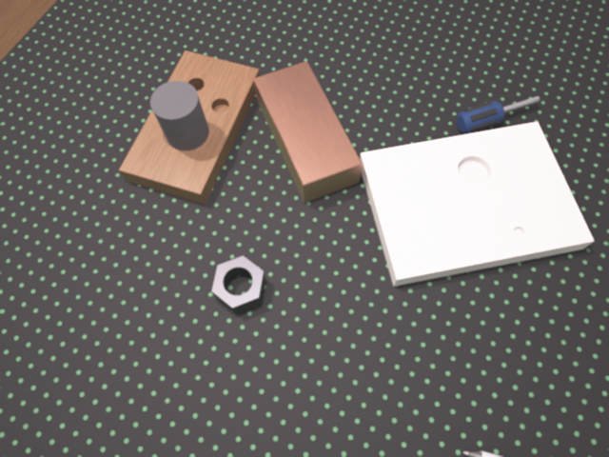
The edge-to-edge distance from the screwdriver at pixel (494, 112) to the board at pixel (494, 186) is 5 millimeters.
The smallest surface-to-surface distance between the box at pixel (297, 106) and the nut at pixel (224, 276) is 77 millimeters.
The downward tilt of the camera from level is 66°.
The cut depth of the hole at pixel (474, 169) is 8 millimeters.
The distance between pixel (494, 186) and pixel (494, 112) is 77 millimeters.
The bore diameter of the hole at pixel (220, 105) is 17 millimeters.
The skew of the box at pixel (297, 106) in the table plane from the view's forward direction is 20°.
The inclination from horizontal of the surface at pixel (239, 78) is 0°.
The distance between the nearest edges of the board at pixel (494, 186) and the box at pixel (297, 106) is 5 millimeters.
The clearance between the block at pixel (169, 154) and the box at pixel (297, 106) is 5 millimeters.
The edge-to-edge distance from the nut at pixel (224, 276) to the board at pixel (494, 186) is 105 millimeters.
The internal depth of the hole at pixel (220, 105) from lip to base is 9 millimeters.
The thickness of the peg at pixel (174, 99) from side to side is 40 millimeters.
